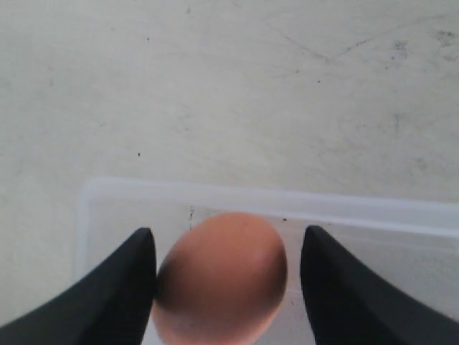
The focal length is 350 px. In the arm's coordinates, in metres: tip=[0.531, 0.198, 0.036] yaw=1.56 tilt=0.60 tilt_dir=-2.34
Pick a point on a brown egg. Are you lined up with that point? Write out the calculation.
Brown egg: at (221, 277)
Where the gripper would land if lowered vertically: (226, 251)
Gap right in the image ≈ 0.005 m
Gap up in the image ≈ -0.004 m
Image right, in the arm's axes = (cos(yaw), sin(yaw)) = (cos(1.56), sin(1.56)) = (0.011, 1.000)
Image up, in the arm's axes = (-sin(yaw), cos(yaw)) = (-1.000, 0.011)
Move = gap right × image right + gap up × image up = 0.005 × (0.011, 1.000) + (-0.004) × (-1.000, 0.011) = (0.004, 0.005) m
New position = tip + move = (0.531, 0.198) + (0.004, 0.005) = (0.535, 0.203) m
Distance to move = √(0.004² + 0.005²) = 0.006 m
Lined up (within 0.02 m)? 0.006 < 0.02, so yes
